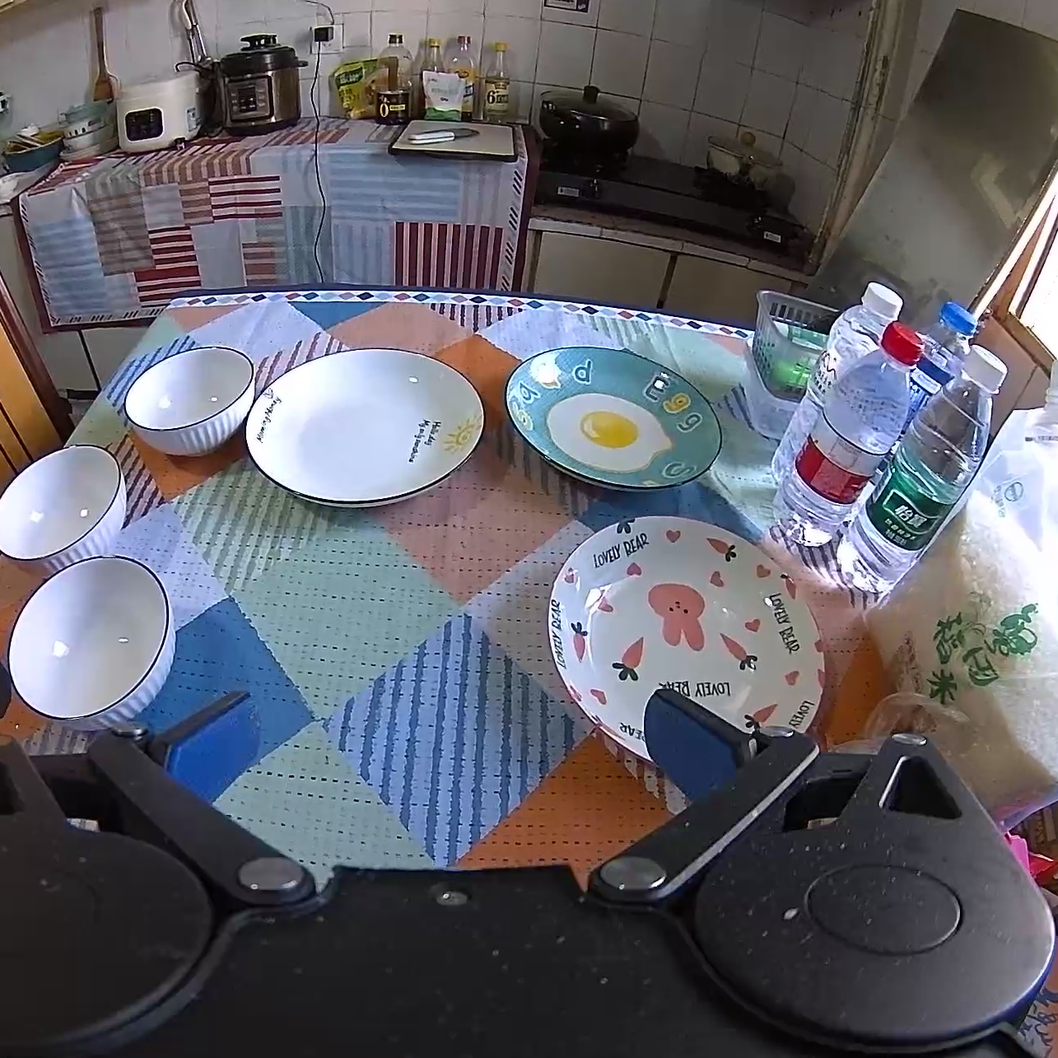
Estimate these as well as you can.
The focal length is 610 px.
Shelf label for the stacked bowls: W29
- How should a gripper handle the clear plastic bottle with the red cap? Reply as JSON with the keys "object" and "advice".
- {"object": "clear plastic bottle with red cap", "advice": "Grip it gently around the body and keep it upright, as the thin plastic can crush if squeezed hard."}
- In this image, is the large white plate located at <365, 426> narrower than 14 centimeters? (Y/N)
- N
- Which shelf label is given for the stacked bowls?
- The stacked bowls go on the shelf labelled W29.
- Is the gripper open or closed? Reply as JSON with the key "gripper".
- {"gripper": "open"}
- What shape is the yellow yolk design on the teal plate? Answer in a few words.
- Roughly round
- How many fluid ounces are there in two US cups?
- Two US cups hold 16 US fluid ounces.
